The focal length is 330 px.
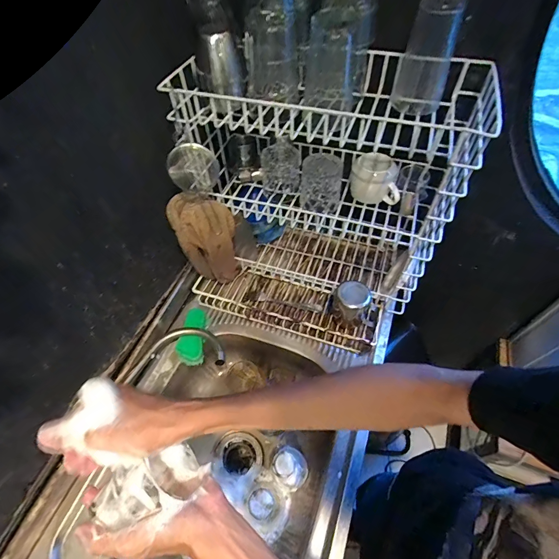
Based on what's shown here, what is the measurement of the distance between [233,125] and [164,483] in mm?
493

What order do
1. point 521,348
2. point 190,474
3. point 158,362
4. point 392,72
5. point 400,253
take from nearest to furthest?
point 190,474
point 392,72
point 158,362
point 400,253
point 521,348

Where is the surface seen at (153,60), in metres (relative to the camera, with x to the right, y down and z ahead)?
(-0.192, -0.334, 0.506)

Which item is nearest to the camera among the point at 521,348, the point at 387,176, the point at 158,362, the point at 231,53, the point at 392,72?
the point at 231,53

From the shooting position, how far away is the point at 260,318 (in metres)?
0.775

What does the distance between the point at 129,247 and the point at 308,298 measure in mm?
415

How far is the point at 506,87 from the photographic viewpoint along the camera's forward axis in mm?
474

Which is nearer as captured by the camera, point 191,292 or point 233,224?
point 233,224

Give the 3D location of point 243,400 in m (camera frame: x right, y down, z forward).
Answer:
(-0.036, 0.120, 0.328)

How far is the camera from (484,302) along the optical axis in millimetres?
998

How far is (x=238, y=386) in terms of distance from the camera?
30.72 inches

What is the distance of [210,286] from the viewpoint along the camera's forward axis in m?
0.831

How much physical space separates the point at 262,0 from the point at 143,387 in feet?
2.307

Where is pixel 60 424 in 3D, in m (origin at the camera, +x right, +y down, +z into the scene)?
(-0.192, 0.127, 0.290)

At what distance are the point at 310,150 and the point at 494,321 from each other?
2.649 feet

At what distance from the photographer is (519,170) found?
2.091 ft

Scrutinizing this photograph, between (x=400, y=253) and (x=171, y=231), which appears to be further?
(x=400, y=253)

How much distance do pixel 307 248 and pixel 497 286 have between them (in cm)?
54.9

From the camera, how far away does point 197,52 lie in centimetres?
51.6

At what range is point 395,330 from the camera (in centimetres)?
108.5

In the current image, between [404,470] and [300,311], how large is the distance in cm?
37.4

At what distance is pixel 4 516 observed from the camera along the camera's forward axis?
0.497m
